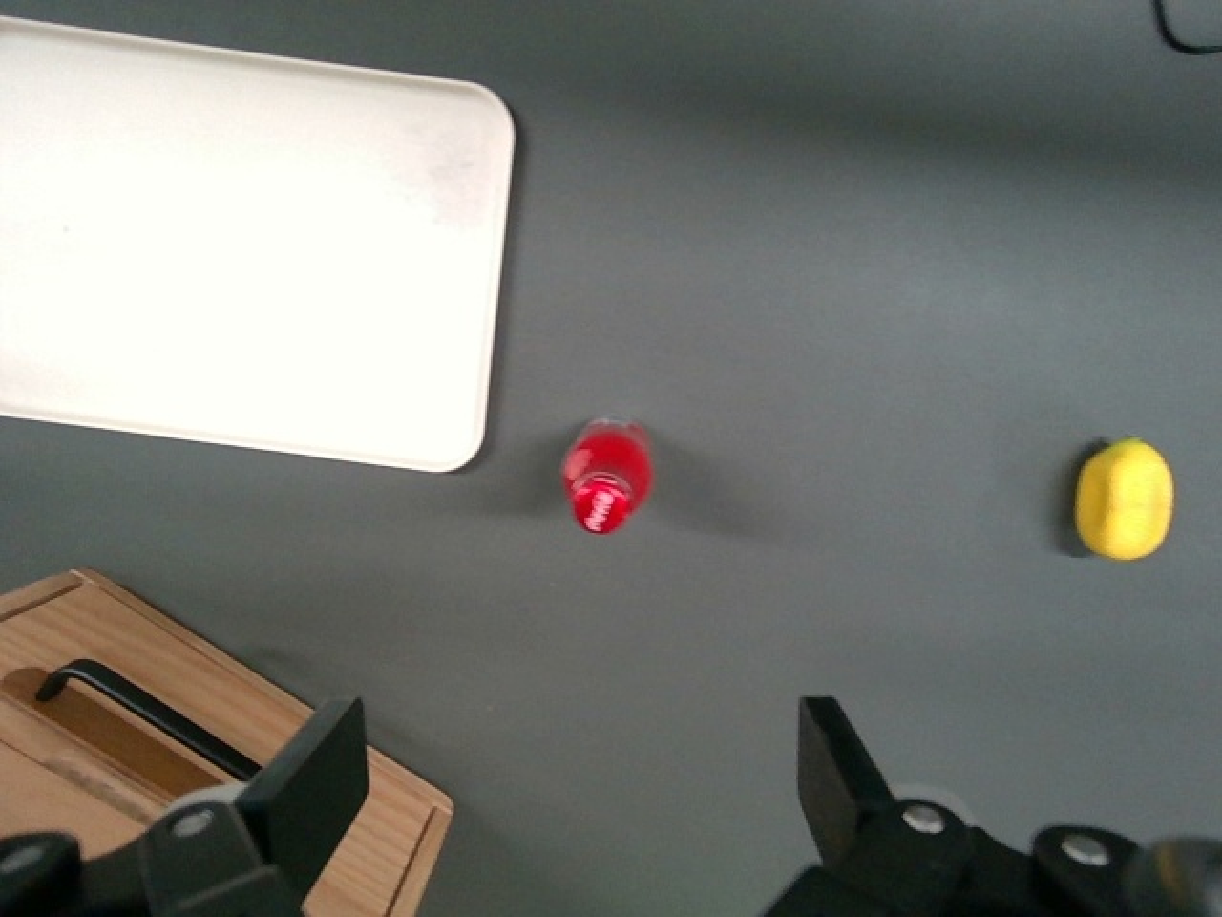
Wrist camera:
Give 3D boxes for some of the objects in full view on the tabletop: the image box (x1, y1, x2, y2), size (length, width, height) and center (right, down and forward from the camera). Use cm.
red bottle: [561, 418, 653, 535]; [4.7, 4.1, 18.5]; [0.0, -0.1, 44.7] cm
yellow plastic capsule: [1075, 437, 1174, 560]; [8.0, 4.8, 5.1]; [36.0, 2.6, 51.7] cm

